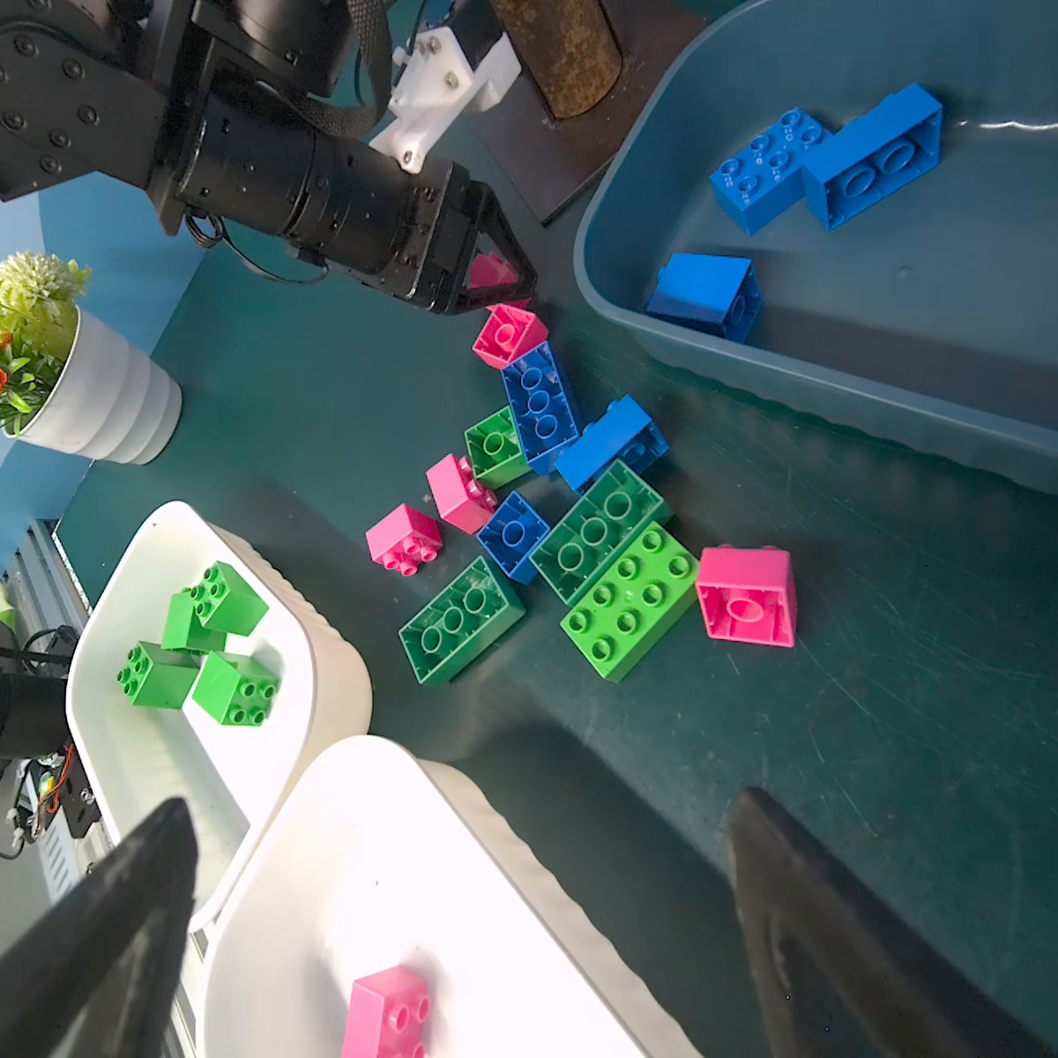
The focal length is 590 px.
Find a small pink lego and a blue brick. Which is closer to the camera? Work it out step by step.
Small pink lego: pixel (747, 589), depth ≈ 22.7 cm
Blue brick: pixel (882, 148), depth ≈ 26.0 cm
Comparison: 22.7 < 26.0
Answer: small pink lego
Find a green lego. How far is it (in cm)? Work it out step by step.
Position in the image: (641, 597)
Endpoints: (584, 654), (683, 549)
Span in pixels = sqrt((683 - 584)^2 + (654 - 549)^2) = 144 px
Actual span ≈ 6.1 cm
Distance = focal length * actual span / span in pixels = 590 * 6.1 / 144 = 25.0 cm
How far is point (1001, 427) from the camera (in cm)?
17.4
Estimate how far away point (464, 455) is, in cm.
37.2
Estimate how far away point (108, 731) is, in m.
0.413
